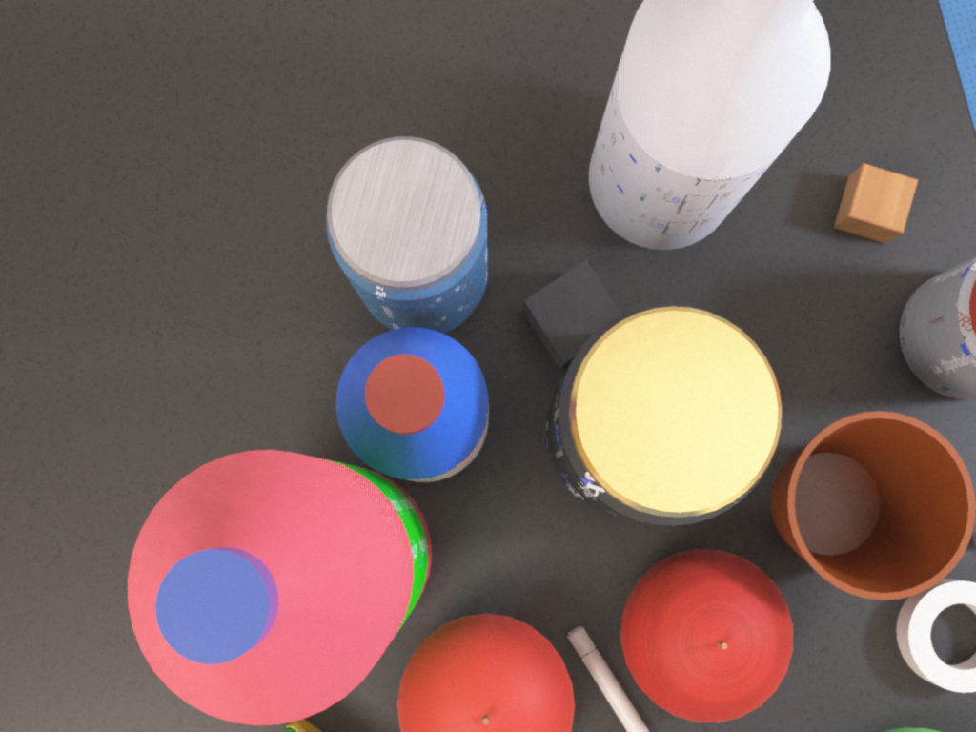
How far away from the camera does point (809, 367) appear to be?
66.3 cm

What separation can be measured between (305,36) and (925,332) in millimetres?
345

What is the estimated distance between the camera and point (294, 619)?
1.225 feet

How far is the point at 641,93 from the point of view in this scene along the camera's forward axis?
0.482 meters

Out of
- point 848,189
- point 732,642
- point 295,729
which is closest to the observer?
point 732,642

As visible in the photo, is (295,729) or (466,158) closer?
(295,729)

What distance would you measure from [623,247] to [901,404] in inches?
6.33

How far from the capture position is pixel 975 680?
2.063ft

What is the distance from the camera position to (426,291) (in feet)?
1.752

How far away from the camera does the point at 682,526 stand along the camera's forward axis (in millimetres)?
655

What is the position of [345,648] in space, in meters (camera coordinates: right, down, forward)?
(-0.044, 0.087, 0.401)

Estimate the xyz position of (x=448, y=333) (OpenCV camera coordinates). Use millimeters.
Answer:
(-20, -17, 665)

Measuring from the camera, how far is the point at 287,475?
0.412m

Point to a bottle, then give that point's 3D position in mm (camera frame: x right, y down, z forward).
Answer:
(414,405), at (-28, 15, 496)

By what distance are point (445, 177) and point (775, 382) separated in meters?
0.153

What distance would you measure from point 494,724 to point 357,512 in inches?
7.71

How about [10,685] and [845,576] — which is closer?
[845,576]

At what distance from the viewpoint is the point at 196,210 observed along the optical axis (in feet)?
2.202
